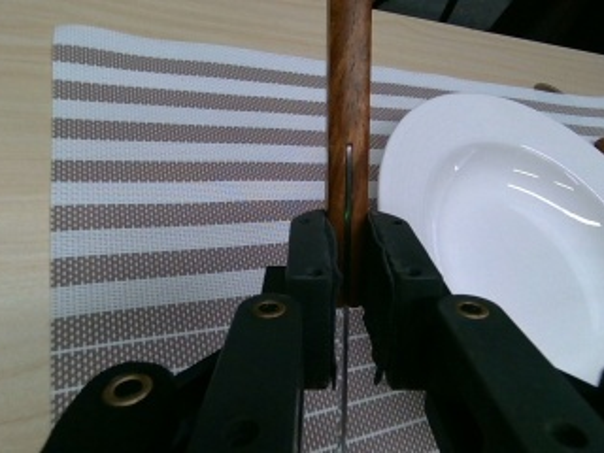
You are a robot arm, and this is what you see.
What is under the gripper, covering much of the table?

It is a striped woven mat.

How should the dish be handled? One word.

Gently

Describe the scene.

A black gripper holds a brown wooden handle over a striped brown and white placemat. A shiny white plate sits on the right, and the light wooden table shows around the mat.

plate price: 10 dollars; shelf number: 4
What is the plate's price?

The plate's price is 10 dollars.

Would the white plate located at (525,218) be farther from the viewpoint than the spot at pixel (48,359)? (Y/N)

Y

